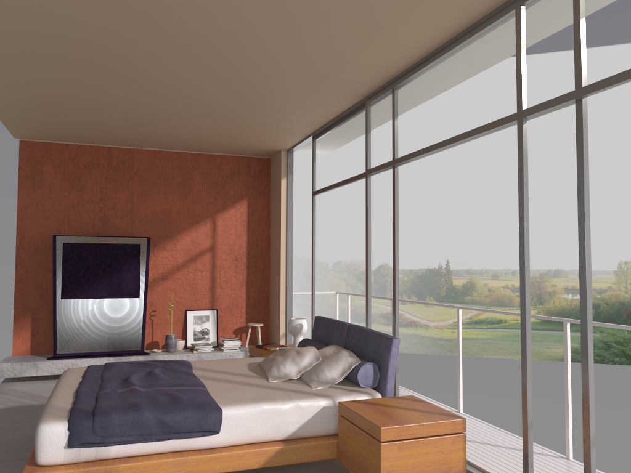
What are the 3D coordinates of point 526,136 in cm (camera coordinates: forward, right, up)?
(335, 129, 61)

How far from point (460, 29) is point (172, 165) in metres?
5.17

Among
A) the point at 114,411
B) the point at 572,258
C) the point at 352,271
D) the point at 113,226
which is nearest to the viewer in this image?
the point at 114,411

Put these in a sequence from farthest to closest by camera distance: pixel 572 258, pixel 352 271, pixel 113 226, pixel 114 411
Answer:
pixel 352 271 → pixel 572 258 → pixel 113 226 → pixel 114 411

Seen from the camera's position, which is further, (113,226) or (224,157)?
(224,157)

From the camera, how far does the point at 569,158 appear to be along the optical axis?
22.2 meters

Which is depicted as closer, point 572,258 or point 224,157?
point 224,157

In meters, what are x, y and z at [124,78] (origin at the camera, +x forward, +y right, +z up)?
(4.96, -1.74, 1.43)

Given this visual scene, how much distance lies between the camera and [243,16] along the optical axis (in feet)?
12.2

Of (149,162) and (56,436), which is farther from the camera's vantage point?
(149,162)

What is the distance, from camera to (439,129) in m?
24.1

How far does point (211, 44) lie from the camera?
4.19m

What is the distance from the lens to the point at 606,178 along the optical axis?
21.7m

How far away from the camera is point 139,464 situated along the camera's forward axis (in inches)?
127

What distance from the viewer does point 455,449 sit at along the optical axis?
3196mm

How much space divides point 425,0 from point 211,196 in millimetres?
5281

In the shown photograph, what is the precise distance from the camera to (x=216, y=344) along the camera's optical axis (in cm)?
799

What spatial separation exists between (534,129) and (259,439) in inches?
873

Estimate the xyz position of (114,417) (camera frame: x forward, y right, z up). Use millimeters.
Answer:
(3231, -1189, -1069)

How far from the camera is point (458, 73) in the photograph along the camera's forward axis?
4.81 m

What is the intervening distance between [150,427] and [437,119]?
2268 cm

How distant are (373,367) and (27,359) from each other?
5025 mm

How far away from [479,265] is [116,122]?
19.3 m
